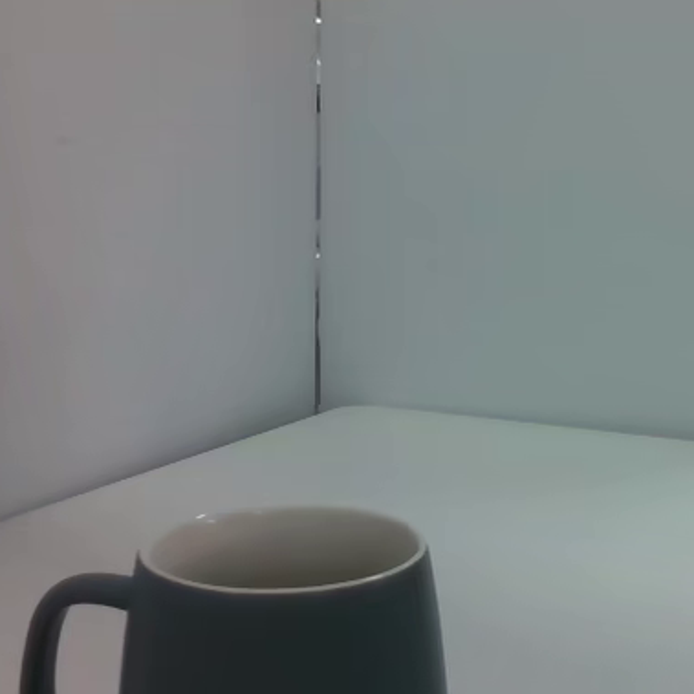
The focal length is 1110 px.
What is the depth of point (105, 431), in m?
0.684
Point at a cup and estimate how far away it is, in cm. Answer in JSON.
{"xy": [286, 678], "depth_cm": 27.6}
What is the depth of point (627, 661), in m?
0.445
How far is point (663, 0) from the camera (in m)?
0.770
